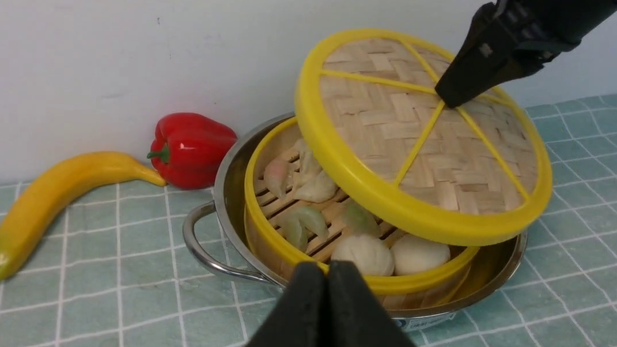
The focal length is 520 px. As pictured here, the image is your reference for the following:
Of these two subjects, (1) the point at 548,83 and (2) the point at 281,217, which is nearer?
(2) the point at 281,217

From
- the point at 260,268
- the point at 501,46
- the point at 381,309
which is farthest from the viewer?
the point at 260,268

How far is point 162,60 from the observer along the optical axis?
0.518 m

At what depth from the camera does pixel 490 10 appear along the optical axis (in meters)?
0.334

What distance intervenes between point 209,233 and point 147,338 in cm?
12.1

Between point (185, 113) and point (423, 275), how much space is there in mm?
298

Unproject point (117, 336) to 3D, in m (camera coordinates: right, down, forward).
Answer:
(-0.150, 0.128, 0.414)

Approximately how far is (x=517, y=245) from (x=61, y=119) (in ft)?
1.459

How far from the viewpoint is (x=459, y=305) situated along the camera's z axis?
1.243ft

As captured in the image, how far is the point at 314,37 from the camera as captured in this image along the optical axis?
0.555m

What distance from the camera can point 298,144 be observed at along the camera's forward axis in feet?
1.589

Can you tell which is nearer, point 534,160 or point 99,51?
point 534,160

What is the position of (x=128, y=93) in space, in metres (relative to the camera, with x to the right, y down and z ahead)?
(-0.182, -0.081, 0.530)

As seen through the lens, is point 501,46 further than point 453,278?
No

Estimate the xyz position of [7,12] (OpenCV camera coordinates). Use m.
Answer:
(-0.255, -0.137, 0.446)

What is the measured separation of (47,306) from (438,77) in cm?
37.2

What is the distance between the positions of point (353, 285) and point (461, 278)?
0.356 metres

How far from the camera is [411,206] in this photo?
33.8 cm

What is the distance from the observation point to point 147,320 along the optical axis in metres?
0.427

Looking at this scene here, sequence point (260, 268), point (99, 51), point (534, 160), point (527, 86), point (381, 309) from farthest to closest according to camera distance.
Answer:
point (527, 86), point (99, 51), point (534, 160), point (260, 268), point (381, 309)

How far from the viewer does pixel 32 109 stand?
509 millimetres

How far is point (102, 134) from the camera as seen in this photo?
0.550 metres

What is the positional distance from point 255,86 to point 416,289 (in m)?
0.291
